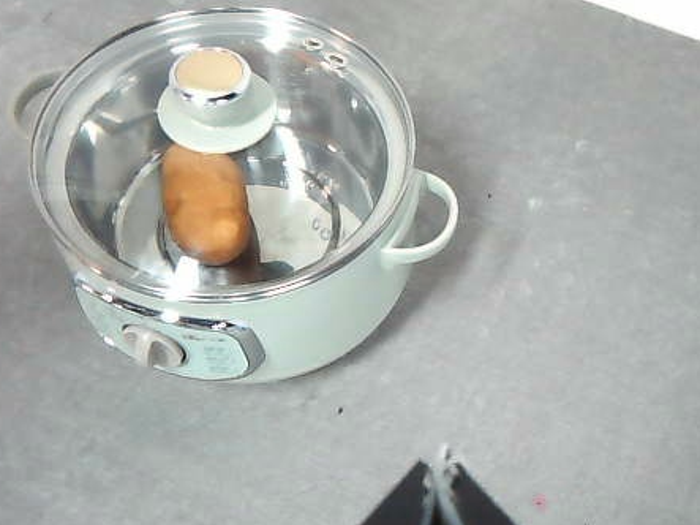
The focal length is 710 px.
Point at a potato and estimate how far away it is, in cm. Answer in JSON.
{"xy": [206, 201], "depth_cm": 46.1}
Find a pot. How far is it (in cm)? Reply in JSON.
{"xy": [304, 334], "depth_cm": 46.0}
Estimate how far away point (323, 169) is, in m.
0.56
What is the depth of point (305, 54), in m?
0.49
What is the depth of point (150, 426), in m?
0.51
